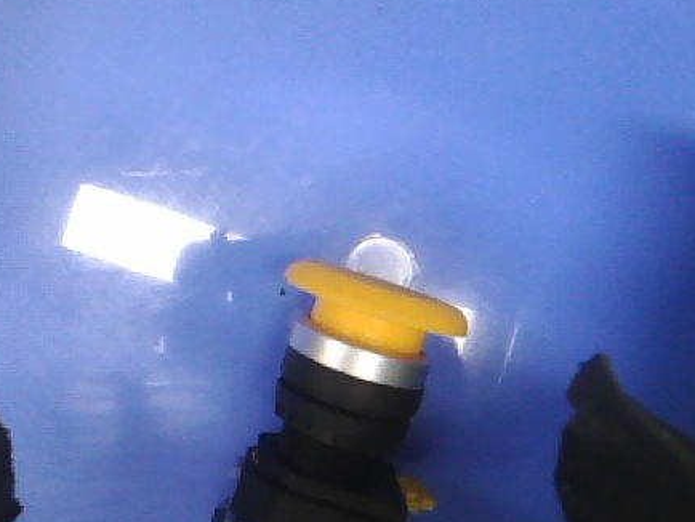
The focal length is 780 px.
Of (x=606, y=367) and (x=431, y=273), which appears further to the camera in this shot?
(x=431, y=273)

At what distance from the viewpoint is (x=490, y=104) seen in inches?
7.19

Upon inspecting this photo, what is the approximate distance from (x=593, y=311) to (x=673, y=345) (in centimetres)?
1.9

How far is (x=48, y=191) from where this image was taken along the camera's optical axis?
17.3 cm

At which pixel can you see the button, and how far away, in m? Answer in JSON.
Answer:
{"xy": [325, 509], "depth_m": 0.149}

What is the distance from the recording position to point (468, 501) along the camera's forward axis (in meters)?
0.180

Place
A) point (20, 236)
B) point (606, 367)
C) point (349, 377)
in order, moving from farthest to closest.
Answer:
point (20, 236) > point (349, 377) > point (606, 367)

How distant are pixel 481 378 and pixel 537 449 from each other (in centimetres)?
2.0

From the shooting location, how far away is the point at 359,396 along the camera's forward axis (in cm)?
15.0

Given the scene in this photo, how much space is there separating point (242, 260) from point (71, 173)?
4.3 cm

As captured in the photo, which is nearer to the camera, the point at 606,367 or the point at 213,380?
the point at 606,367

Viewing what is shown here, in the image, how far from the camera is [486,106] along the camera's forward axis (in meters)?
0.182

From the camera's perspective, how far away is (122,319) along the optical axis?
17.4 centimetres

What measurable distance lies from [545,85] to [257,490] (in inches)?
4.31

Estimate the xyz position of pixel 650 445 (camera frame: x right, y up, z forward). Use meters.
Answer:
(0.035, -0.021, 0.094)

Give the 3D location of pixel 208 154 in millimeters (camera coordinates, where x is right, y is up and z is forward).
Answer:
(-31, 24, 177)

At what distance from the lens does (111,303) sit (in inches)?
6.84

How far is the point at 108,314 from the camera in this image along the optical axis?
0.570ft
